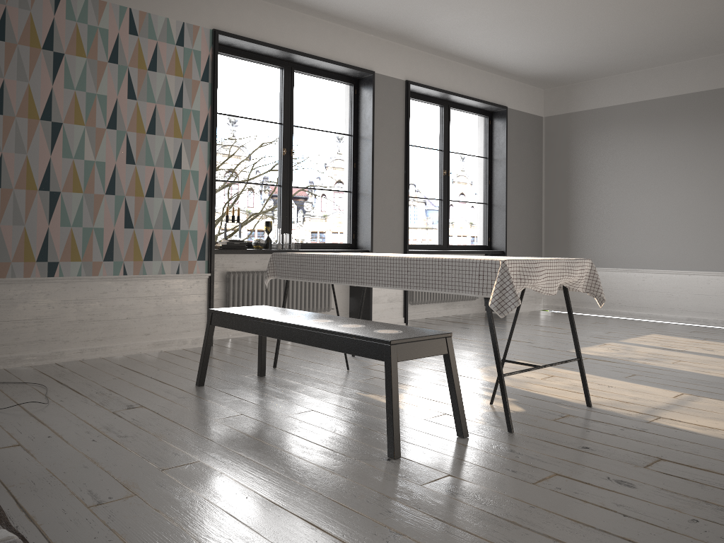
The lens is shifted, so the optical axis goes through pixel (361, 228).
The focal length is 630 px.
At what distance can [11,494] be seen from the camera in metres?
2.08

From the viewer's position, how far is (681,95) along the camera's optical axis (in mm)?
7212

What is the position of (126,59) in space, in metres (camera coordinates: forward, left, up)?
(4.73, 1.78, 1.28)

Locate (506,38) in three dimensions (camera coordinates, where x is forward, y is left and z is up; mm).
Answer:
(6470, -1495, 1967)

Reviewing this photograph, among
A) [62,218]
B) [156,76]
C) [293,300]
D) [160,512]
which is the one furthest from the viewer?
[293,300]

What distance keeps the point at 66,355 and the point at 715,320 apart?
6441 mm

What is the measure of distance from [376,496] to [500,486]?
45cm

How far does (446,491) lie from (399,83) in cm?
516

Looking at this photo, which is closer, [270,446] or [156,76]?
[270,446]

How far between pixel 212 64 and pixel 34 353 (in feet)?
8.50

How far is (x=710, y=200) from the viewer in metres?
6.95

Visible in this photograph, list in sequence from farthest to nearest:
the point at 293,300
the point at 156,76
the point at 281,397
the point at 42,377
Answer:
the point at 293,300, the point at 156,76, the point at 42,377, the point at 281,397

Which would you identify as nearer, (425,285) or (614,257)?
(425,285)

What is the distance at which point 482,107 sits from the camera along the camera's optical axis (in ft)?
25.7

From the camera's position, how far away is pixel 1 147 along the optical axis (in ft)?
13.6

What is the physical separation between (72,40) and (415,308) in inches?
176

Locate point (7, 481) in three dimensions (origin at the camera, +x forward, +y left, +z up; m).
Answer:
(2.19, 1.24, -0.89)

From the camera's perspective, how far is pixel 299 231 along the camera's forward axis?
144ft

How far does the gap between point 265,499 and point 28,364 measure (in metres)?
2.90

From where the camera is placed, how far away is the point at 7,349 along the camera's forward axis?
417cm

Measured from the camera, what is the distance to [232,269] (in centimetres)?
564

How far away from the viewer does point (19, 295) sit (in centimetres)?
422

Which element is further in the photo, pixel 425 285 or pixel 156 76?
pixel 156 76
